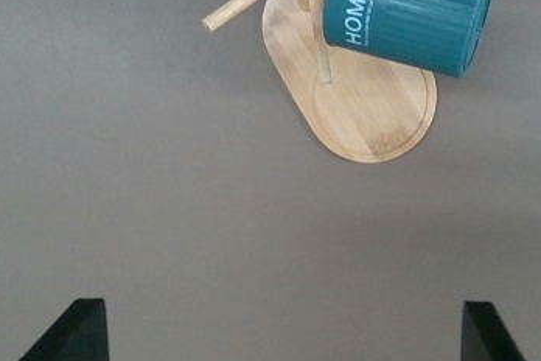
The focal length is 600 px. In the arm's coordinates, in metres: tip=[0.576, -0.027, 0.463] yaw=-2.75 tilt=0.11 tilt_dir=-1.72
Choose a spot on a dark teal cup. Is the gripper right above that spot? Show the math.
Dark teal cup: at (401, 2)
Where the gripper would land: (288, 172)
Gap right in the picture ≈ 0.068 m
Gap up in the picture ≈ 0.122 m
Picture right, in the arm's axes = (cos(yaw), sin(yaw)) = (cos(-2.75), sin(-2.75)) = (-0.924, -0.382)
Picture up, in the arm's axes = (-sin(yaw), cos(yaw)) = (0.382, -0.924)
Move = gap right × picture right + gap up × picture up = 0.068 × (-0.924, -0.382) + 0.122 × (0.382, -0.924) = (-0.016, -0.139) m
Goal = tip + move = (0.576, -0.027) + (-0.016, -0.139) = (0.560, -0.166) m
Length of the move = √((-0.016)² + (-0.139)²) = 0.140 m
Lined up (within 0.02 m)? 0.140 ≥ 0.02, so no
